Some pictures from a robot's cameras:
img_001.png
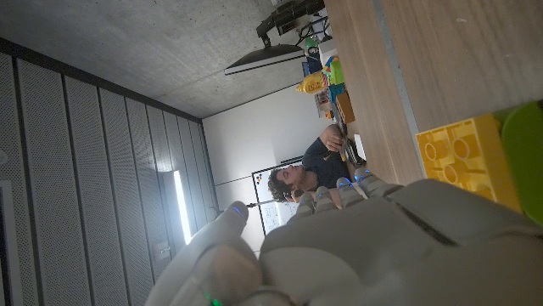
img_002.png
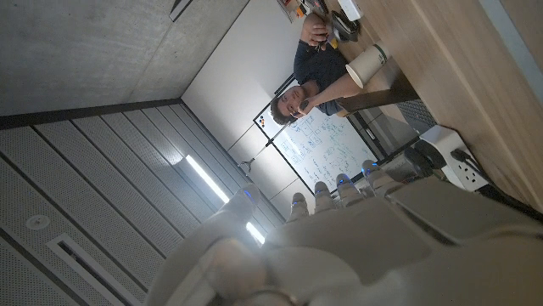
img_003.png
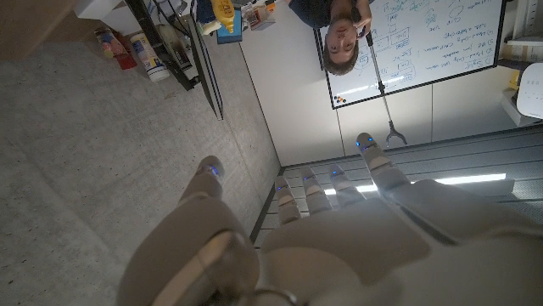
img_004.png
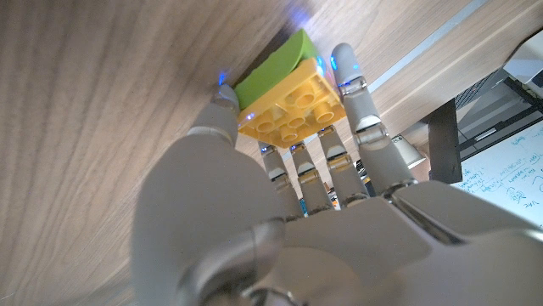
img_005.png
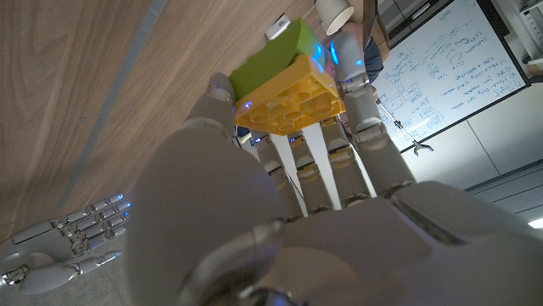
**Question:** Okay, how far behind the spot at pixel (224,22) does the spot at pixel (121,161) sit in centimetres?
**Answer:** About 21.3 cm.

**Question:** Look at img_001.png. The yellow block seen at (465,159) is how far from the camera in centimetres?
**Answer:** About 11.7 cm from the camera.

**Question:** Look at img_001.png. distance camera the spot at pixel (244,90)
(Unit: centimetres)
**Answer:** 221.0 cm.

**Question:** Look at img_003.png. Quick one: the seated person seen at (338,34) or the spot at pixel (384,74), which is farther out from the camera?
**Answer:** I think the spot at pixel (384,74).

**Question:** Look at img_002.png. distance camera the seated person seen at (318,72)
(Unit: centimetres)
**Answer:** Around 120.7 cm.

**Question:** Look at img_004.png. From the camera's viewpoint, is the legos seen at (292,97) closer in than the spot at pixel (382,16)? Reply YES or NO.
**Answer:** YES.

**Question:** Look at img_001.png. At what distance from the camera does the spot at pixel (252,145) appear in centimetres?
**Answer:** Approximately 250.4 cm.

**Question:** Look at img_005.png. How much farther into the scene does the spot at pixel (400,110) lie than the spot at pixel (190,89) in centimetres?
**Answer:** 123.9 cm, approximately.

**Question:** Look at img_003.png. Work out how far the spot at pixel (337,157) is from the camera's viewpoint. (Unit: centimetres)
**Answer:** It's roughly 249.4 cm from the lens.

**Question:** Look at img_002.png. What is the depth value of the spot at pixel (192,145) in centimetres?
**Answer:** About 217.5 cm.

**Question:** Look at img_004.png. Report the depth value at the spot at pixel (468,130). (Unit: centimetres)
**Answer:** I'd estimate 159.7 cm.

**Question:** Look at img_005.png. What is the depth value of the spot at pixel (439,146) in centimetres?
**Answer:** Maybe 188.9 cm.

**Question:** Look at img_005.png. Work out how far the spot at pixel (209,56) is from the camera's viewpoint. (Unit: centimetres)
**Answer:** I'd estimate 42.5 cm.

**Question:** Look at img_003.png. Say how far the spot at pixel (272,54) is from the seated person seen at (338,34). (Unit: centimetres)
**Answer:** Straight line: 128.0 cm.

